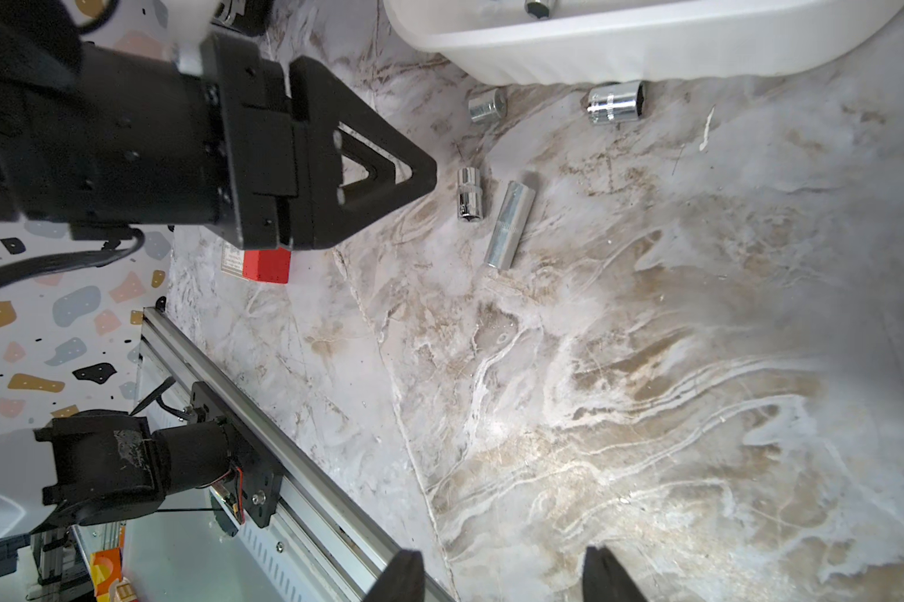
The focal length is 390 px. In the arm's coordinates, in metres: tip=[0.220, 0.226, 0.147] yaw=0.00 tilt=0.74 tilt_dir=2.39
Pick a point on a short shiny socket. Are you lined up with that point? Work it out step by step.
Short shiny socket: pixel (615, 103)
Spot straight below the gripper: (647, 453)
Gap right in the picture ~ -0.012 m
Gap up in the picture ~ 0.169 m
Picture right, in the arm's axes = (cos(yaw), sin(yaw)) = (cos(0.00), sin(0.00)) = (1.000, 0.000)
Picture up, in the arm's axes = (-sin(yaw), cos(yaw)) = (0.000, 1.000)
Move = gap right * picture right + gap up * picture up = -0.012 * (1.000, 0.000) + 0.169 * (0.000, 1.000) = (-0.012, 0.169) m
Goal = tip + move = (0.220, 0.226) + (-0.012, 0.169) = (0.208, 0.395) m
Length of the move = sqrt((-0.012)**2 + 0.169**2) = 0.169 m
Lined up (within 0.02 m)? 0.169 >= 0.02, so no
